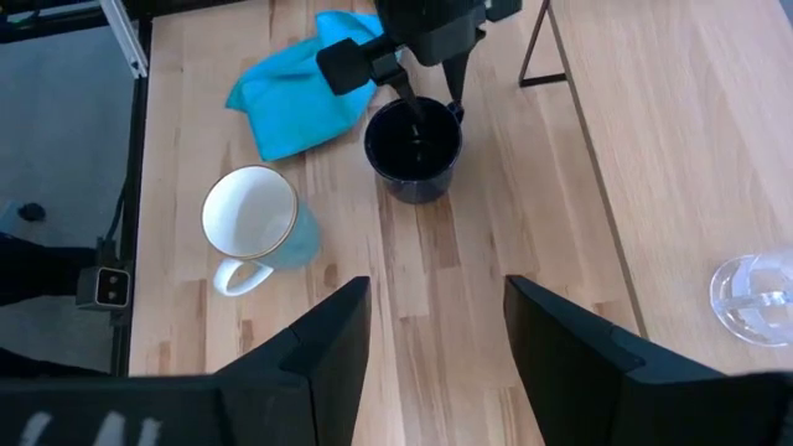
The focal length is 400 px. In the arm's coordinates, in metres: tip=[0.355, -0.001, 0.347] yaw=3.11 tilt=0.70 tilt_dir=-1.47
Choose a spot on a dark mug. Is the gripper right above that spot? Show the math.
Dark mug: pixel (411, 146)
Going straight down, the gripper lands at: (448, 344)
Offset right in the image: about -0.036 m
Offset up in the image: about 0.217 m
Image right, in the arm's axes = (cos(yaw), sin(yaw)) = (cos(3.11), sin(3.11)) = (-1.000, 0.032)
Image up, in the arm's axes = (-sin(yaw), cos(yaw)) = (-0.032, -1.000)
Move = offset right * image right + offset up * image up = -0.036 * (-1.000, 0.032) + 0.217 * (-0.032, -1.000) = (0.029, -0.218) m
Goal = tip + move = (0.355, -0.001) + (0.029, -0.218) = (0.384, -0.219) m
Distance to move = sqrt(0.029^2 + (-0.218)^2) = 0.220 m
Lined up (within 0.02 m)? 0.220 >= 0.02, so no
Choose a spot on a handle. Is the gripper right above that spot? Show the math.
Handle: pixel (229, 265)
Going straight down, the gripper lands at: (448, 344)
Offset right in the image: about -0.210 m
Offset up in the image: about 0.068 m
Image right, in the arm's axes = (cos(yaw), sin(yaw)) = (cos(3.11), sin(3.11)) = (-1.000, 0.032)
Image up, in the arm's axes = (-sin(yaw), cos(yaw)) = (-0.032, -1.000)
Move = offset right * image right + offset up * image up = -0.210 * (-1.000, 0.032) + 0.068 * (-0.032, -1.000) = (0.208, -0.075) m
Goal = tip + move = (0.355, -0.001) + (0.208, -0.075) = (0.563, -0.076) m
Distance to move = sqrt(0.208^2 + (-0.075)^2) = 0.221 m
Lined up (within 0.02 m)? 0.221 >= 0.02, so no
